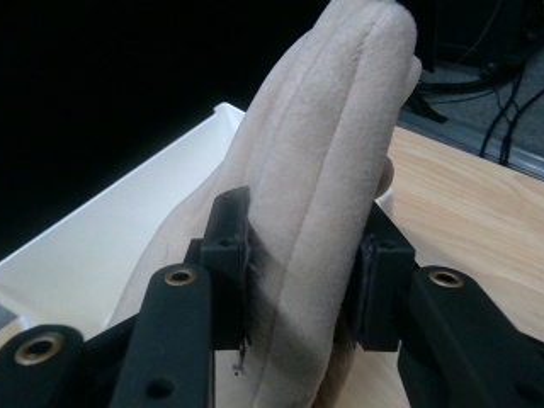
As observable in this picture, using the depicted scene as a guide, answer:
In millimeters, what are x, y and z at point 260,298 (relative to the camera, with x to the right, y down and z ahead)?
(-3, 21, 84)

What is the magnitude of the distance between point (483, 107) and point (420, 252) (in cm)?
125.9

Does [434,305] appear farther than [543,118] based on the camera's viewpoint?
No

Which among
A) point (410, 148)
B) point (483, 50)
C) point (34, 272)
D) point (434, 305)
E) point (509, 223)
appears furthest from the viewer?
point (483, 50)

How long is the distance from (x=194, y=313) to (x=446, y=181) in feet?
1.42

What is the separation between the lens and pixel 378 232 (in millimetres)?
81

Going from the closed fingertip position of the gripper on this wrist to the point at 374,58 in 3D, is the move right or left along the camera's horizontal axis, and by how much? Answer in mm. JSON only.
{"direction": "right", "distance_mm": 17}

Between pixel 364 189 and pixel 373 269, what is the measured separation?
0.02m

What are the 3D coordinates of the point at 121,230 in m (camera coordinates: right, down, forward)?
(-0.155, 0.027, 0.374)

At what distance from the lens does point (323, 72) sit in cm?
7.7

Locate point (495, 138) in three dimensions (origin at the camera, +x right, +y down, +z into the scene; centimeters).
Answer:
(75.7, -22.2, 128.4)

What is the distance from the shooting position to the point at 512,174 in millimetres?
418

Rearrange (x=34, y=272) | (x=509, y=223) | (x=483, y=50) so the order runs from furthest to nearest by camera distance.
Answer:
(x=483, y=50), (x=509, y=223), (x=34, y=272)

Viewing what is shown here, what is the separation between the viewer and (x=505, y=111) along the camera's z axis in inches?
53.03

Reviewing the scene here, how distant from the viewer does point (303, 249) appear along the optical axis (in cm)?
8.0

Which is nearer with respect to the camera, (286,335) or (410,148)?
(286,335)

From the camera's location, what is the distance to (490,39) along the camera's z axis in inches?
52.66

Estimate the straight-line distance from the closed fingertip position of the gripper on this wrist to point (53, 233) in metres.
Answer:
0.30

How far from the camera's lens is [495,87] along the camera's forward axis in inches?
57.11

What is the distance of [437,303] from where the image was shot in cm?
6.4

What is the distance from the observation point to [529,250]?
0.35 m

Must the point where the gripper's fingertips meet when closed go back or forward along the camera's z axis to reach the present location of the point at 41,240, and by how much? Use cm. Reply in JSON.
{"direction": "forward", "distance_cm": 21.3}

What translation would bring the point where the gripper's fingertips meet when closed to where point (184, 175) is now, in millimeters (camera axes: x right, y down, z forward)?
(-98, -37, 282)

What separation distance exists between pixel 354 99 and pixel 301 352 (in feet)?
0.18

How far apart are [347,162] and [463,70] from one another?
174.6 centimetres

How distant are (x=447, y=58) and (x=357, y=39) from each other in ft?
5.14

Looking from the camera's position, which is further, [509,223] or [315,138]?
[509,223]
